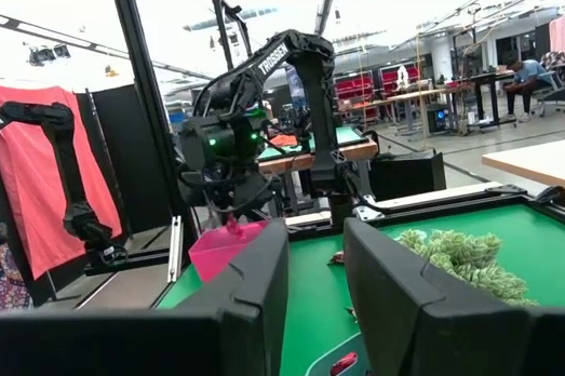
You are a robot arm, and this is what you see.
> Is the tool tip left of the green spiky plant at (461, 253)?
Yes
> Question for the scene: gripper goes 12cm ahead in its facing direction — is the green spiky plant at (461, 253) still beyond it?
Yes
